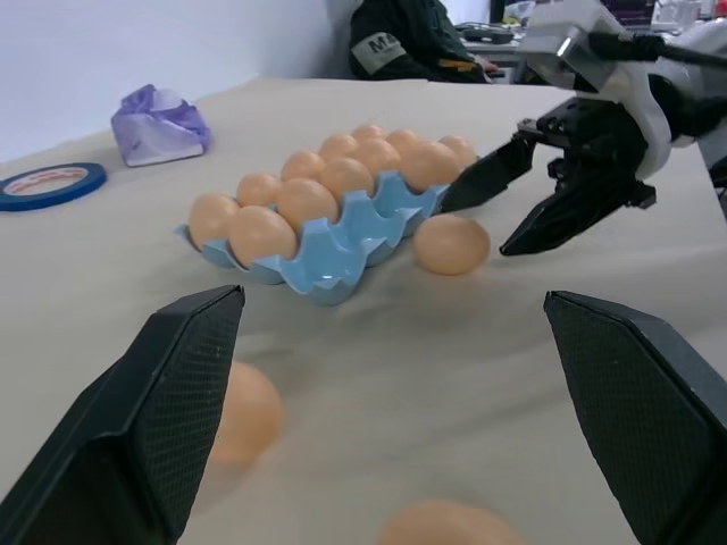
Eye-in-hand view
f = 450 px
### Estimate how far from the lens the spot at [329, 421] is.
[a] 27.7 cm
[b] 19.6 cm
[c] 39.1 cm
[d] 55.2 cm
[b] 19.6 cm

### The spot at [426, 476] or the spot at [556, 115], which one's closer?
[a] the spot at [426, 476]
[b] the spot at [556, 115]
[a] the spot at [426, 476]

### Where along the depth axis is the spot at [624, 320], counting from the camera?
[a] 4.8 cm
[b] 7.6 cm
[b] 7.6 cm

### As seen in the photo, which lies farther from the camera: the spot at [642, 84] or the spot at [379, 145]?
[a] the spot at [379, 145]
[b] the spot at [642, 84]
[a] the spot at [379, 145]

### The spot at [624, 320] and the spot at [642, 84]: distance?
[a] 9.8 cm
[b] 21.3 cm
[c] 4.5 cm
[b] 21.3 cm

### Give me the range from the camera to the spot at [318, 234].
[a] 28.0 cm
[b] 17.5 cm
[a] 28.0 cm

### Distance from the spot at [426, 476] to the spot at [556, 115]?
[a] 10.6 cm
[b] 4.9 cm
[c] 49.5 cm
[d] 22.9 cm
[d] 22.9 cm

